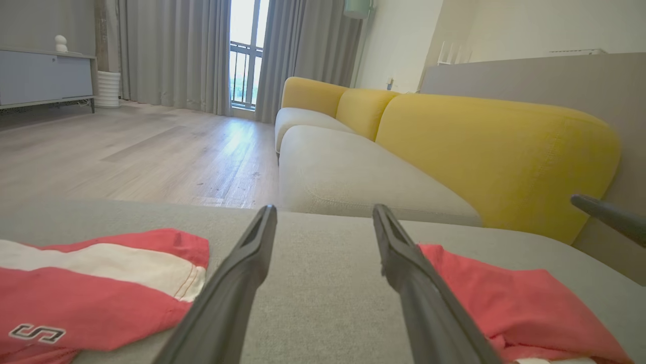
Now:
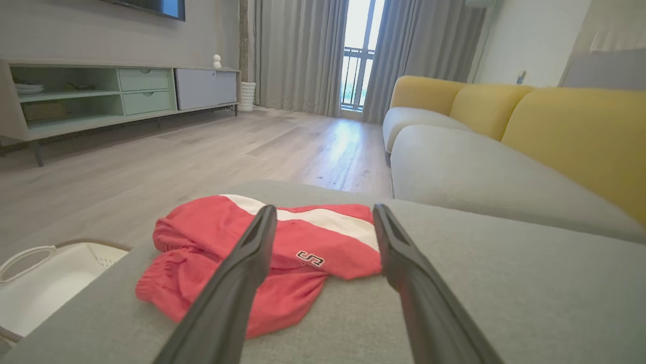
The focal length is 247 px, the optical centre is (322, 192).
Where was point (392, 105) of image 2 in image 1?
[283, 105]
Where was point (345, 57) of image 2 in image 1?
[232, 53]
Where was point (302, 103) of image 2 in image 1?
[184, 99]
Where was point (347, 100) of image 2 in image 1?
[238, 98]
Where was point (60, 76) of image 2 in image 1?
out of view
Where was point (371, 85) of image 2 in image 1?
[262, 83]
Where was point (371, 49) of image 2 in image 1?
[259, 47]
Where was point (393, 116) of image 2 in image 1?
[283, 116]
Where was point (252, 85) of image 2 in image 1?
[115, 75]
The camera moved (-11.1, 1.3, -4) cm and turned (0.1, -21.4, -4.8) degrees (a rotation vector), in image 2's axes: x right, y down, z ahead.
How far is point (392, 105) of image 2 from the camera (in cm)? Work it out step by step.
Same point in image 1: (283, 105)
Lens distortion: small
Without the rotation = (283, 105) rotated by (-0.1, 21.4, 4.8) degrees = (384, 105)
Shift in x = 384 − 392 = -8 px, too small to triangulate
Depth by eye ≈ 276.0 cm
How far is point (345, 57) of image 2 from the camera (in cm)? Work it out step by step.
Same point in image 1: (232, 53)
Lens distortion: small
Without the rotation = (232, 53) rotated by (-0.1, 21.4, 4.8) degrees = (339, 58)
Shift in x = 339 − 345 = -6 px, too small to triangulate
Depth by eye ≈ 353.9 cm
